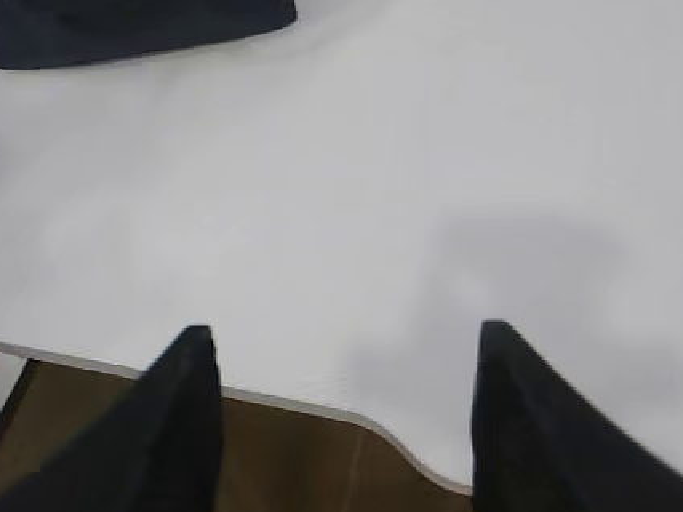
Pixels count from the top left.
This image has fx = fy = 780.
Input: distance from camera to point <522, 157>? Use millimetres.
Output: About 517 millimetres.
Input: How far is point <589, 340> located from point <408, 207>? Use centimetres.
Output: About 13.7 centimetres.
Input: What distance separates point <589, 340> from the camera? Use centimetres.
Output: About 44.4 centimetres.
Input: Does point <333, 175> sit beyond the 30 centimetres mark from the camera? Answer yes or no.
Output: Yes.
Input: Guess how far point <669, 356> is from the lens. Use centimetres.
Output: About 43.5 centimetres.
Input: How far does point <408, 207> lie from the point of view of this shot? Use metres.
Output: About 0.502 metres.
